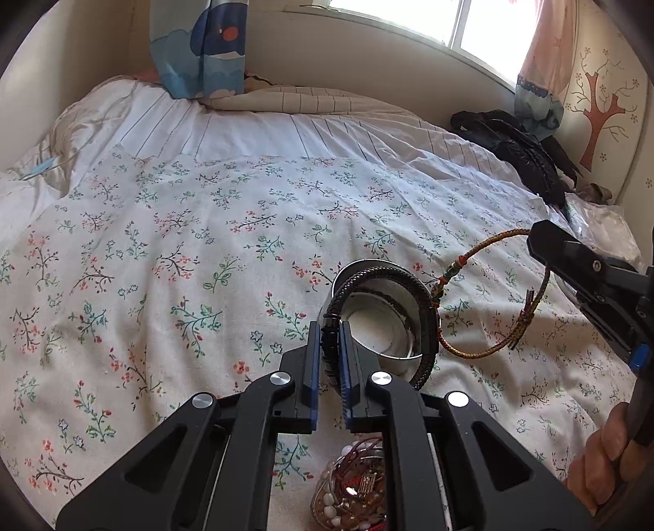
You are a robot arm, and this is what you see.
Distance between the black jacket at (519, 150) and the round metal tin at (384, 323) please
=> about 94.2 cm
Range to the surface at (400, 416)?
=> about 6.2 cm
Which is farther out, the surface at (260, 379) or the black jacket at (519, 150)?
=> the black jacket at (519, 150)
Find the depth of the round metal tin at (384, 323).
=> about 23.4 cm
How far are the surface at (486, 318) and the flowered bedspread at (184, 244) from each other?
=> about 33.2 cm
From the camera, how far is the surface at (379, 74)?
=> about 78.7 cm
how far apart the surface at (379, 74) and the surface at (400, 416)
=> about 111.3 cm
